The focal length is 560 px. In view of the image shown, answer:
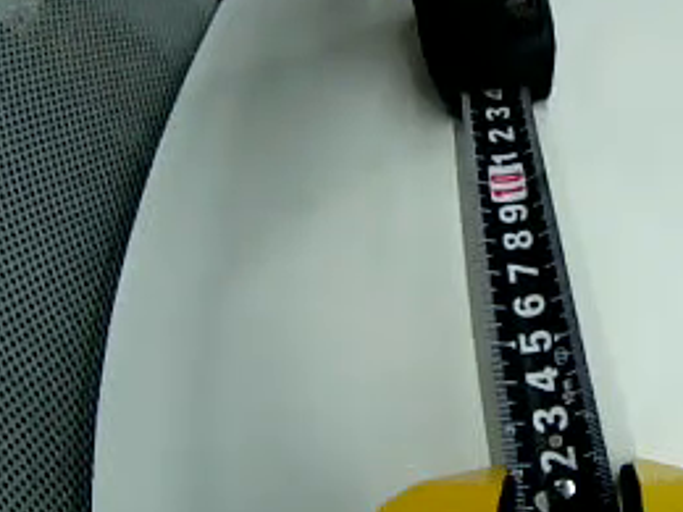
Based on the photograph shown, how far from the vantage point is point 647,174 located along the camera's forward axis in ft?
0.501

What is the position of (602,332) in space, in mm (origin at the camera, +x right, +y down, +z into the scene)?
(68, 21, 136)

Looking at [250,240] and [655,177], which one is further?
[250,240]

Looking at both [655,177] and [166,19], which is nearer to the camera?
[655,177]

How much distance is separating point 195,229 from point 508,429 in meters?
0.141

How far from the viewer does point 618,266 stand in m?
0.143

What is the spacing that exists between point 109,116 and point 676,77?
0.257m

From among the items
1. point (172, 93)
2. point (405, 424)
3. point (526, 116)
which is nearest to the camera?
point (405, 424)

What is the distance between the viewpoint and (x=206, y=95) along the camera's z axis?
0.259 m

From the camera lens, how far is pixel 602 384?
0.129m

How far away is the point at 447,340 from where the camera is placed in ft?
0.501

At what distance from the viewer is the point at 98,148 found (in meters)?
0.252

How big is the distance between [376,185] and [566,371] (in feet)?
0.311

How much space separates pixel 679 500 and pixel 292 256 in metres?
0.139

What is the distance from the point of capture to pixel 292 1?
280 millimetres

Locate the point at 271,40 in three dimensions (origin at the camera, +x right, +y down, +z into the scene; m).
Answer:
(-0.040, -0.104, 0.265)

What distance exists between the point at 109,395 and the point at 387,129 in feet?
0.471

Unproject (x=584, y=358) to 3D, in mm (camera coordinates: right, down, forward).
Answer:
(56, 25, 122)

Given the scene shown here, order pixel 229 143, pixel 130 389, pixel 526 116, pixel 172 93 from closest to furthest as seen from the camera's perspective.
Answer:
pixel 526 116, pixel 130 389, pixel 229 143, pixel 172 93

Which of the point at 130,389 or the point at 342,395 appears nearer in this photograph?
the point at 342,395

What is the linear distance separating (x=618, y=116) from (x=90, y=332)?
0.744 feet

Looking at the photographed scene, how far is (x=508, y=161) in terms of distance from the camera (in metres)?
0.161

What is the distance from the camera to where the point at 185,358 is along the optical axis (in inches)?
7.28
